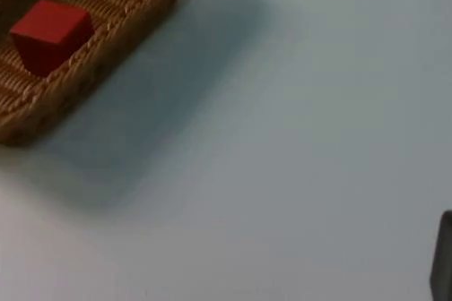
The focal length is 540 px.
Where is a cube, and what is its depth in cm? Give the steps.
Location: (50, 34)
Edge pixels: (22, 59), (77, 7)
Apparent size = sqrt((77 - 22)^2 + (59 - 7)^2) = 76 px
True size ≈ 7.1 cm
Depth = focal length * true size / apparent size = 540 * 7.1 / 76 = 50.4 cm
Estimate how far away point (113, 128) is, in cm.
49.4
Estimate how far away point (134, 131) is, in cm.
49.2
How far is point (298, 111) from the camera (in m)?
0.511
